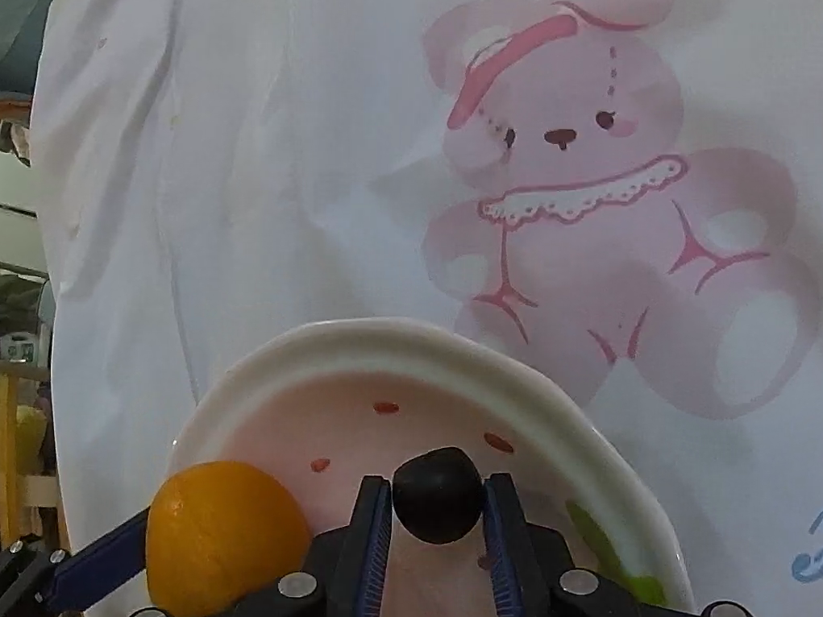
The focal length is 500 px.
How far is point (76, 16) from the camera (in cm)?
23.0
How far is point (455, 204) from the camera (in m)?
0.141
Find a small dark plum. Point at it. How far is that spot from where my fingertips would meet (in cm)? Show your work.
Where the fingertips would meet: pixel (438, 502), depth ≈ 12.9 cm
Small dark plum: pixel (438, 494), depth ≈ 11.7 cm
Forward = object depth - fingertip depth = 11.7 - 12.9 = -1.2 cm
Right of the fingertips ≈ 0.0 cm
Down from the fingertips ≈ -0.5 cm
Distance = √(forward² + right² + down²) = √((-1.2)² + 0.0² + (-0.5)²) = 1.3 cm
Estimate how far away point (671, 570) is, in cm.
8.7
